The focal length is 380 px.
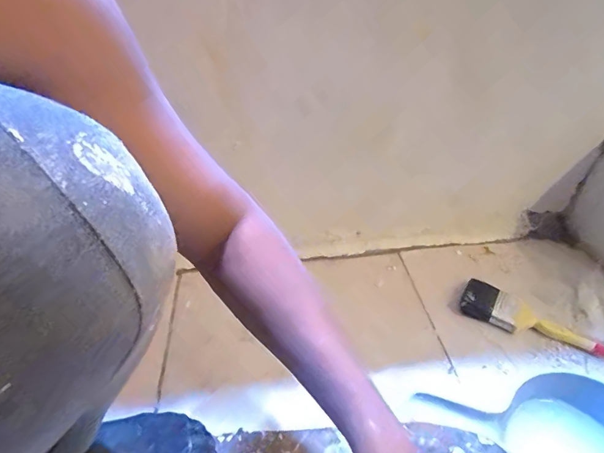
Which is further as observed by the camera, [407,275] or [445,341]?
[407,275]

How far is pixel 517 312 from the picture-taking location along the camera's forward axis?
593mm

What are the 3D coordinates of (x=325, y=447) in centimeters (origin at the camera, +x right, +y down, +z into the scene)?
(2.9, 26.0, 45.0)

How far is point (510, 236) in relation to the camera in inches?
30.92

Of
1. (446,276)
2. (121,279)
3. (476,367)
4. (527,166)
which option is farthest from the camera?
(527,166)

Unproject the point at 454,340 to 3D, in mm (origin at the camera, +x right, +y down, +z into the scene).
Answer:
(234, 174, 566)

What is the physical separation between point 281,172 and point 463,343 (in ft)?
1.41

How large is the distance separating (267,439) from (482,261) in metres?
0.50

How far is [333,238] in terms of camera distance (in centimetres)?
73.8

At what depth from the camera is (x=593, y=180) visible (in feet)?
2.20

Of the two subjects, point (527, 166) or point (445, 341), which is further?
point (527, 166)

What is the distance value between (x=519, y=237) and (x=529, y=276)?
5.54 inches

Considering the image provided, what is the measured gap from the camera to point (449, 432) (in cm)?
46.0

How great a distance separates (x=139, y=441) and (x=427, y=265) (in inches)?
20.61

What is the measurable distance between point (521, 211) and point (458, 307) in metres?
0.32

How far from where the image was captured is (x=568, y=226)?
72.8cm

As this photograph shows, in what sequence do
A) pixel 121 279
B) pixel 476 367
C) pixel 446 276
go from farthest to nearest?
pixel 446 276 > pixel 476 367 > pixel 121 279

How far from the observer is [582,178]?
0.69 m

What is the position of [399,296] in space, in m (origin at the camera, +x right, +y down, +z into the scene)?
(0.176, 0.125, 0.668)

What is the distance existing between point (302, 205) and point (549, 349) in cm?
47.5

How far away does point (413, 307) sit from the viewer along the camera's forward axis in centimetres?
63.9

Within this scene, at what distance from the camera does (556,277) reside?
65.8 centimetres

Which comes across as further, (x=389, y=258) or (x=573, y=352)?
(x=389, y=258)
